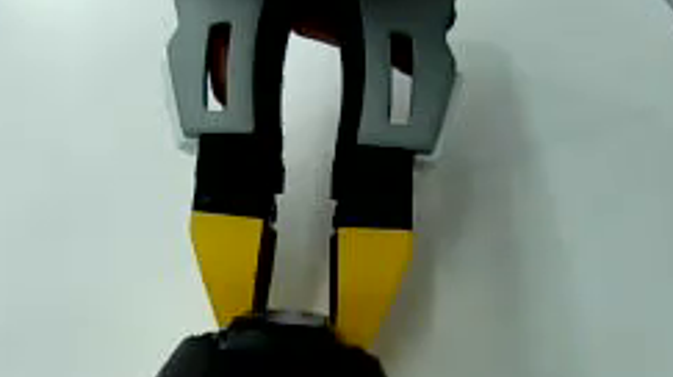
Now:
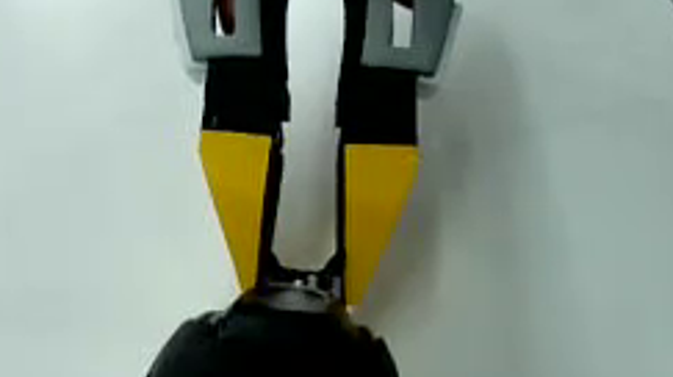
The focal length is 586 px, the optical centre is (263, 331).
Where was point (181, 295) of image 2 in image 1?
[179, 319]
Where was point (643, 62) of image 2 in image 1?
[644, 72]
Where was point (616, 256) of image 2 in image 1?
[618, 272]
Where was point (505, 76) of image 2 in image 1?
[504, 89]
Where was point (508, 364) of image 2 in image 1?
out of view
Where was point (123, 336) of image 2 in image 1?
[120, 362]
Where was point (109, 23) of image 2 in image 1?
[106, 41]
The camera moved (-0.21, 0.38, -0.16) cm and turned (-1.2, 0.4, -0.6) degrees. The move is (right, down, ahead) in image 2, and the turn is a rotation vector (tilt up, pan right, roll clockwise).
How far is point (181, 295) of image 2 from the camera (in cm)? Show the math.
In image 1: (179, 319)
Lens distortion: small
Corrected for the turn = (179, 319) rotated by (1.2, -0.4, 0.6) degrees = (175, 306)
Shift in y = 306 - 295 = 11 px
Pixels from centre = 306 - 331 = -25 px
Depth = (focal length * move down - pixels from centre * move ahead) / shift = (586 * 0.38 - (-25) * (-0.16)) / 11 = (222.68 - 4) / 11 = 218.68 / 11 = 19.9 cm
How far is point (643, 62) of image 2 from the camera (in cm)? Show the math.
In image 1: (644, 72)
Lens distortion: too large to triangulate
Depth by eye: about 28.7 cm
